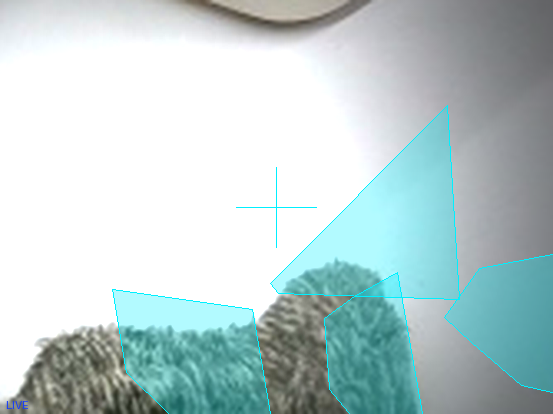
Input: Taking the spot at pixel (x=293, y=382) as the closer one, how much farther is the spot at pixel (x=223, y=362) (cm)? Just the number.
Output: 2.4
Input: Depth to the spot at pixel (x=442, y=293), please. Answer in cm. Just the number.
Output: 20.6
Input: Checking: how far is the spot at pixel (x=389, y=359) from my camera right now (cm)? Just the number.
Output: 15.8
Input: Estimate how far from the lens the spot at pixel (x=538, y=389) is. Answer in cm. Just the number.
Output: 18.3
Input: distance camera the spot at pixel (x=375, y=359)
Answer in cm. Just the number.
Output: 15.5
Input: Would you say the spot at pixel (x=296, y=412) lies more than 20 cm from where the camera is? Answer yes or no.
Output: No
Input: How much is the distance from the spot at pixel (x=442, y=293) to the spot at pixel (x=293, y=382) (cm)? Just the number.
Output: 6.9
